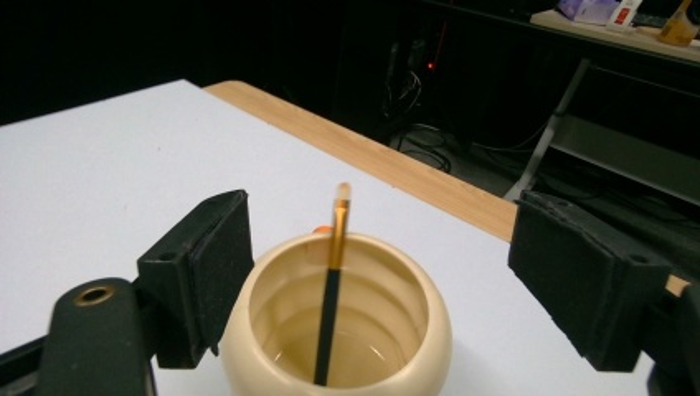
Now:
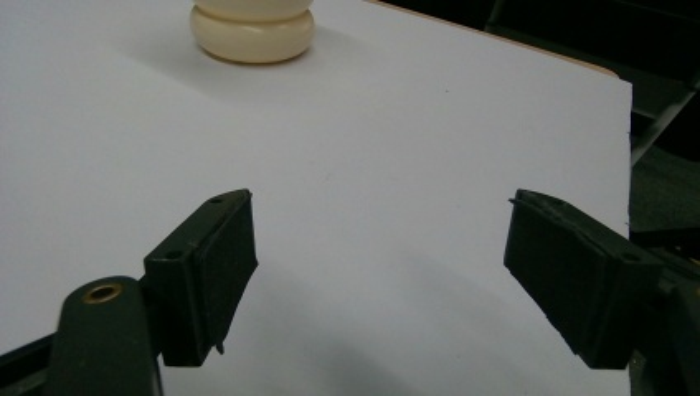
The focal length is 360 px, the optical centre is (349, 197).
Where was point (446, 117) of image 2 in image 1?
out of view
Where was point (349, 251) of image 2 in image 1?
out of view
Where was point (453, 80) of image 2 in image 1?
out of view
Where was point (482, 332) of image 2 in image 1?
out of view
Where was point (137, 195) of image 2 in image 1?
out of view
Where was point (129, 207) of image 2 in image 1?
out of view
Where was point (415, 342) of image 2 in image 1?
out of view
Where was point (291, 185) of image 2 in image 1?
out of view
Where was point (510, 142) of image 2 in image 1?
out of view
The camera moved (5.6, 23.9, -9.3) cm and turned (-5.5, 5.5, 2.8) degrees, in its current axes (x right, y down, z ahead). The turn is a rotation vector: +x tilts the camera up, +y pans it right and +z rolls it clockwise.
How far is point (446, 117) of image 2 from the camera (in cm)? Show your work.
Same point in image 1: out of view, so can't triangulate
Estimated depth ~ 26.1 cm
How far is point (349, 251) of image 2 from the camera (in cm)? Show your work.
Same point in image 1: out of view, so can't triangulate
Estimated depth ~ 16.3 cm
